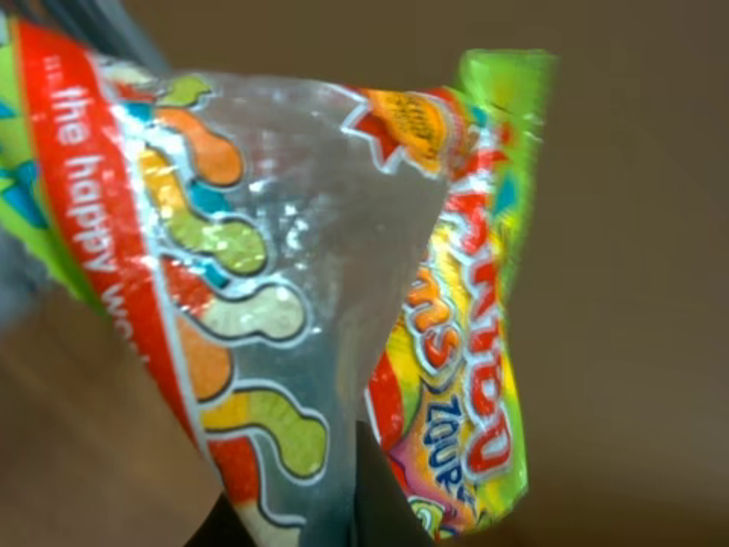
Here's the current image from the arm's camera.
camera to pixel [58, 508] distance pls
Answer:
Pixel [58, 508] is at a depth of 43.4 cm.
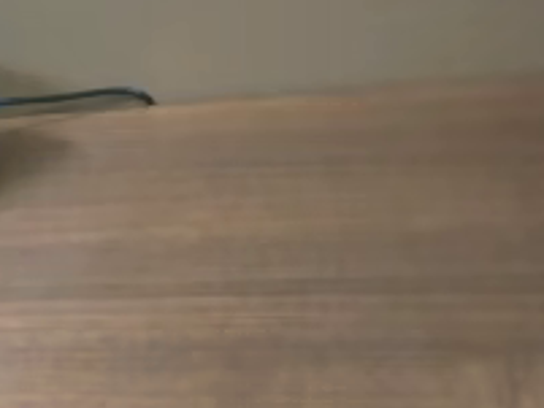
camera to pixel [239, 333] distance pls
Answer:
Pixel [239, 333] is at a depth of 40.8 cm.
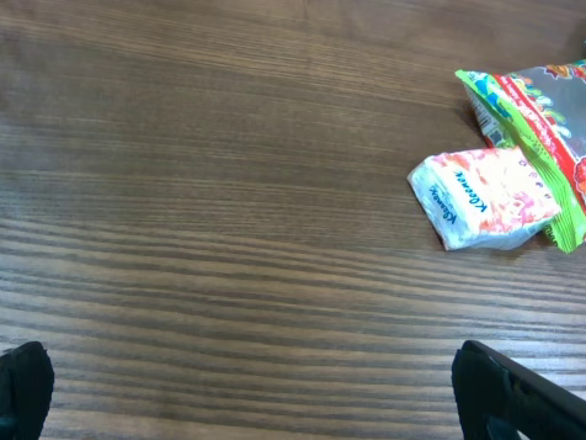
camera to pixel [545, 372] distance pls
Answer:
Pixel [545, 372] is at a depth of 23.8 cm.
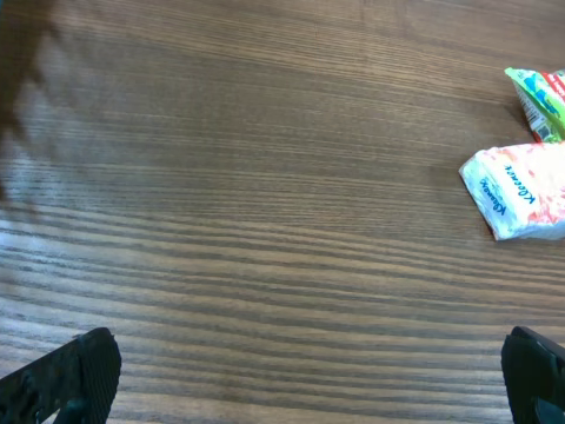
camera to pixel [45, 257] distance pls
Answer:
Pixel [45, 257] is at a depth of 19.6 cm.
